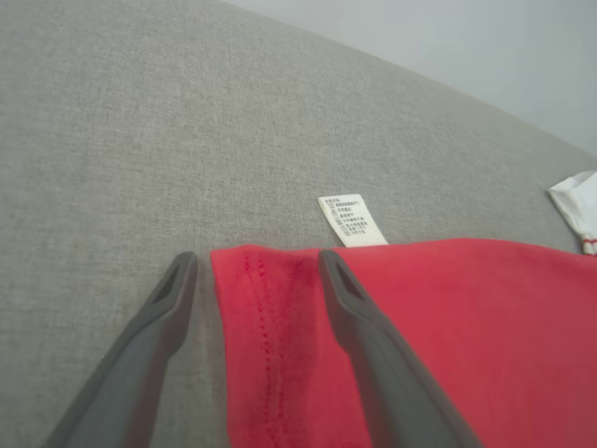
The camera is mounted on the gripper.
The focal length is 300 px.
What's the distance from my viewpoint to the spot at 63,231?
9 cm

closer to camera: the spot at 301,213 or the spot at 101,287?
the spot at 101,287

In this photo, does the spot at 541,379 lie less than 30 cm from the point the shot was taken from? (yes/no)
yes

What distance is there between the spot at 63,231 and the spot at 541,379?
20 cm

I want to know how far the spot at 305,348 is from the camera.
10 cm

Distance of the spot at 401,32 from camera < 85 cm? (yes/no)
yes

